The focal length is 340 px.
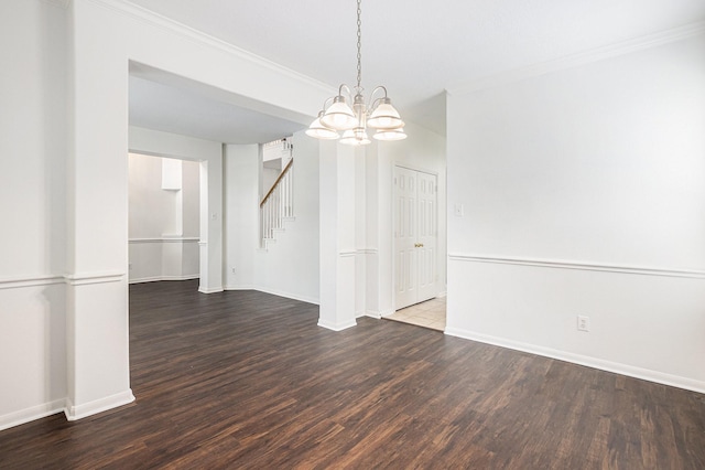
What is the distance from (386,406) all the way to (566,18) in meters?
2.95

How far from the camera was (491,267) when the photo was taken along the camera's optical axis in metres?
3.47

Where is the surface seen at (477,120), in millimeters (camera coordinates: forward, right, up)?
(3525, 1284, 1171)

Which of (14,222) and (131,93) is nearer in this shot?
(14,222)

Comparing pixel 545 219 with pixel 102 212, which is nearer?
pixel 102 212

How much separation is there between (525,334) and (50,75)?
4.22 meters

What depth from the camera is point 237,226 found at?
6312 millimetres

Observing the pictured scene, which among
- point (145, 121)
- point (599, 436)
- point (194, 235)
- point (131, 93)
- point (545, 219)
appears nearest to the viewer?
point (599, 436)

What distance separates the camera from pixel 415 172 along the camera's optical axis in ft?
16.6

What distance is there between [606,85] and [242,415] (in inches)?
147

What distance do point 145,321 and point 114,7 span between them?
11.1ft

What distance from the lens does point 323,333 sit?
3.77m

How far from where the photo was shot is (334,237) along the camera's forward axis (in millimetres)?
3936

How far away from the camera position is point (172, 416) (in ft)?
7.04

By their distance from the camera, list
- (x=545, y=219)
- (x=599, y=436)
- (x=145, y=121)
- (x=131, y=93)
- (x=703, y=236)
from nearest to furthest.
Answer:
(x=599, y=436), (x=703, y=236), (x=545, y=219), (x=131, y=93), (x=145, y=121)

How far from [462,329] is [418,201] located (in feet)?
6.92

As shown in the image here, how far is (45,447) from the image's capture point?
72.2 inches

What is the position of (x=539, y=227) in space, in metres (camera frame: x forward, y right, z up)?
(3.17, 1.73, 0.07)

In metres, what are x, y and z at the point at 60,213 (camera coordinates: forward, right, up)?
(2.22, -1.89, 0.14)

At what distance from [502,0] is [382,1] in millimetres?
772

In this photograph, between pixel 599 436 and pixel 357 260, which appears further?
pixel 357 260

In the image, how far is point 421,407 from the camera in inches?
88.7

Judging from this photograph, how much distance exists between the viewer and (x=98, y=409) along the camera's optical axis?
7.14 ft
